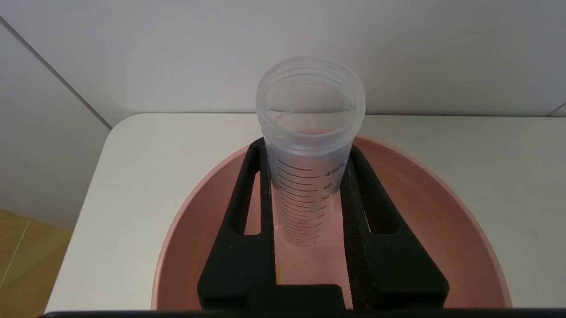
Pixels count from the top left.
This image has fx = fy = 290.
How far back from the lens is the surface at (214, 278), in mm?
Maybe 68mm.
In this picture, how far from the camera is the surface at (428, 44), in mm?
About 182mm from the camera.
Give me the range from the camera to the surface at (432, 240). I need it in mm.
That's 150mm.
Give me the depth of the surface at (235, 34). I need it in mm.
I'd estimate 177mm.
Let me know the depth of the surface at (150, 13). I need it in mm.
Roughly 164mm from the viewpoint.
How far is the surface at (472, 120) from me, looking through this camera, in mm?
About 243mm.
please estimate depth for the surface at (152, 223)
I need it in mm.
Its depth is about 210mm.
